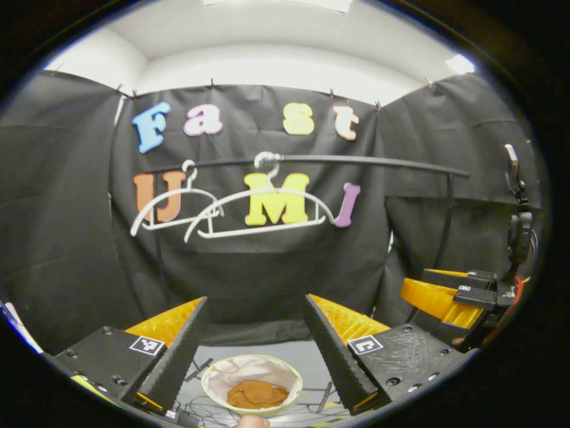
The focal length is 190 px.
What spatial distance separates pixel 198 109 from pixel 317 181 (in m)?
0.73

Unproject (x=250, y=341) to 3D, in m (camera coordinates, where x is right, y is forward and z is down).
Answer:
(-0.180, 0.911, 0.889)

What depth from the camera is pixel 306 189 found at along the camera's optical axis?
3.032 feet

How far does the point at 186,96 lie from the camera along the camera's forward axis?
704mm

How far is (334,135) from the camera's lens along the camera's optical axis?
927 mm

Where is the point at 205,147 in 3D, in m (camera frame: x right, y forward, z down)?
(-0.357, 0.773, -0.352)

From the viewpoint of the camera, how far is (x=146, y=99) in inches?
25.41

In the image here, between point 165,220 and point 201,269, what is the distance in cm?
32.6

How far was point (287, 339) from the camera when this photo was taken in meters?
1.03

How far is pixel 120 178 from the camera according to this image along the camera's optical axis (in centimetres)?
66.8

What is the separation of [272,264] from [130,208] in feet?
2.59

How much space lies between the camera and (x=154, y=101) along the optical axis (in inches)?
26.13

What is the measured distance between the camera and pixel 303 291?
3.291 feet

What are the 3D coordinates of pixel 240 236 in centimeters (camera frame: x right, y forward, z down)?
(-20.5, 86.5, 11.8)

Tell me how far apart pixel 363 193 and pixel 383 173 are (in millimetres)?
166

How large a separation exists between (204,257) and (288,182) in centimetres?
56.9

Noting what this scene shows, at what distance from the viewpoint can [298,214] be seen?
0.92 m

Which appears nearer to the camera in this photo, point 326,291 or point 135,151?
point 135,151

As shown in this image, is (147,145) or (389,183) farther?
(389,183)

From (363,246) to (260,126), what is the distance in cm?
86.1

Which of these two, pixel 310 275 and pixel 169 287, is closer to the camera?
pixel 169 287
